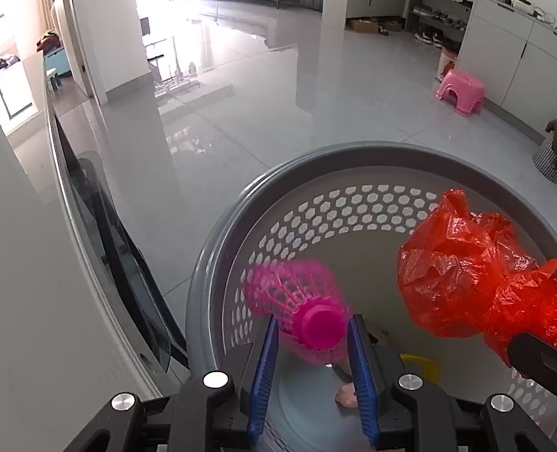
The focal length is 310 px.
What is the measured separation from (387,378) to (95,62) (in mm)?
2356

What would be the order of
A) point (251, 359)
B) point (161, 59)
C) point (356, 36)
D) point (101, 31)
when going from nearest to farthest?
point (251, 359)
point (101, 31)
point (161, 59)
point (356, 36)

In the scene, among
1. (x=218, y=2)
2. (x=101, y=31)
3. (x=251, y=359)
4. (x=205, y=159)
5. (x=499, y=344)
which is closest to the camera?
(x=251, y=359)

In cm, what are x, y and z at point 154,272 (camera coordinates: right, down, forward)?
(-43.4, 15.4, 100.2)

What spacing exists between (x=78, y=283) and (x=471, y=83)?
85.03 inches

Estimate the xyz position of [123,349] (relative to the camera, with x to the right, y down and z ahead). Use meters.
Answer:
(-0.066, 0.050, 0.110)

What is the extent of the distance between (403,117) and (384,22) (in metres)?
2.293

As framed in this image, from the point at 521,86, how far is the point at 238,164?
1891 mm

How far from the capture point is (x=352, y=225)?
0.860 ft

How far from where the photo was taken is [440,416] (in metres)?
0.056

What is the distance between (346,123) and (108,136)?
1353 millimetres

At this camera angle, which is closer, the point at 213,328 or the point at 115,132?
the point at 213,328

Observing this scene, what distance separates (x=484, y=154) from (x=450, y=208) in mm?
1663

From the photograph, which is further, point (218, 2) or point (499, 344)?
point (218, 2)

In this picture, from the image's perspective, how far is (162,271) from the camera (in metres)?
1.002

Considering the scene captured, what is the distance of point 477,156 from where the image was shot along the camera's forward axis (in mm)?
1383

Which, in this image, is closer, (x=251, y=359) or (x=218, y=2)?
(x=251, y=359)

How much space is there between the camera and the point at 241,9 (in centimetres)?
351.6

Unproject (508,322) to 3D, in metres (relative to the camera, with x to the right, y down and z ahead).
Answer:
(0.100, 0.041, 0.102)

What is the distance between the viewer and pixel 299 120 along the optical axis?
1.562m

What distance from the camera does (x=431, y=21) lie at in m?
2.719

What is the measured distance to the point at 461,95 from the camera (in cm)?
162.4

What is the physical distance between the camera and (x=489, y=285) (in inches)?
4.53
